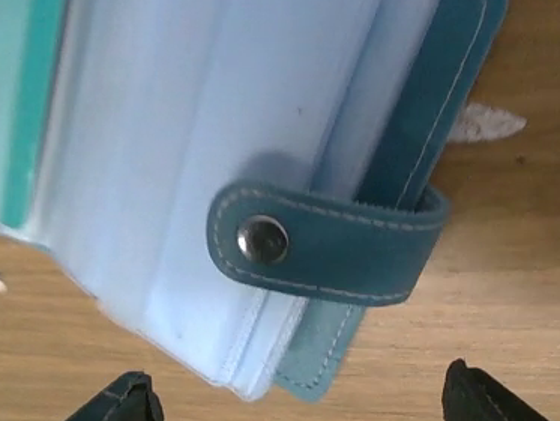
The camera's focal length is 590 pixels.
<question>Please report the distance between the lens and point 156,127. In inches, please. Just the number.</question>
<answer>5.0</answer>
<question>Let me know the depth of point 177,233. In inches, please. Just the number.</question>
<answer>5.2</answer>
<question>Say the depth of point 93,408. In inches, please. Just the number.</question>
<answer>3.2</answer>
